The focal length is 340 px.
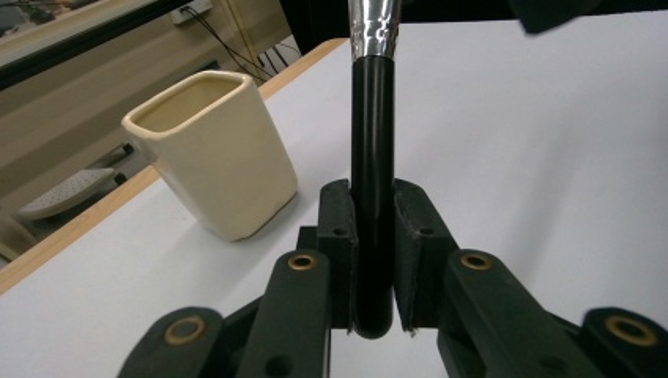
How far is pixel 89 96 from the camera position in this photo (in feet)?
3.831

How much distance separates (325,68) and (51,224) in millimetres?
1733

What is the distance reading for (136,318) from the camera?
24.6 centimetres

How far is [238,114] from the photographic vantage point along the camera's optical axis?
227 millimetres

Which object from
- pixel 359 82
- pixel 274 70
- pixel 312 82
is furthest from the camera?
pixel 274 70

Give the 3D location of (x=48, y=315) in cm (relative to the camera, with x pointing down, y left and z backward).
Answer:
(10.2, 23.1, -27.4)

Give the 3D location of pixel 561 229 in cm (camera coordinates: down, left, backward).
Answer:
(2.4, -13.8, -20.7)

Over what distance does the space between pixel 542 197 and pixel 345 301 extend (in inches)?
8.14

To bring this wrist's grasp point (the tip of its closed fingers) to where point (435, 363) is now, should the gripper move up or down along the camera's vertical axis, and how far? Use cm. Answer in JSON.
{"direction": "down", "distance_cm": 8.0}

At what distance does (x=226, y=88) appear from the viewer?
0.265 meters

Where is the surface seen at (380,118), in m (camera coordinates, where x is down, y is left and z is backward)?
(-0.017, -0.011, -0.085)

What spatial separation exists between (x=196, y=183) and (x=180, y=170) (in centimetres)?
1.3

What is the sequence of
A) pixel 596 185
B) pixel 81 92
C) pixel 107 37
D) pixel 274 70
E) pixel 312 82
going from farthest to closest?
pixel 274 70 > pixel 81 92 > pixel 107 37 > pixel 312 82 > pixel 596 185

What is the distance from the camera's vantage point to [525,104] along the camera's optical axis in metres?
0.306

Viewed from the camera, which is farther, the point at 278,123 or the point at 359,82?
the point at 278,123

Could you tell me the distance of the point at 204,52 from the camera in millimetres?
1403

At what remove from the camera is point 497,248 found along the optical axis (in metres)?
0.210

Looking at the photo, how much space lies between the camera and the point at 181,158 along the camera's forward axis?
0.214 m

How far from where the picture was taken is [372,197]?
0.085m

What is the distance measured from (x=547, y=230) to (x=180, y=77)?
1462 mm

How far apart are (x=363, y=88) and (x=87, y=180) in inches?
75.74

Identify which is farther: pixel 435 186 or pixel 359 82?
pixel 435 186

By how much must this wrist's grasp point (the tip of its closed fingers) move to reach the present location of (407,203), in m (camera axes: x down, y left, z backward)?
(-0.004, -0.008, 0.030)

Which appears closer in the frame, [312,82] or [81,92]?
[312,82]

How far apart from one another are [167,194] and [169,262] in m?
0.104

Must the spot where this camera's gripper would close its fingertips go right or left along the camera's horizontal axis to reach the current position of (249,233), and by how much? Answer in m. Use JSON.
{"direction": "left", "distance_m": 0.077}

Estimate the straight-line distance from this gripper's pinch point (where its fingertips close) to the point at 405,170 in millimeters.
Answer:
181
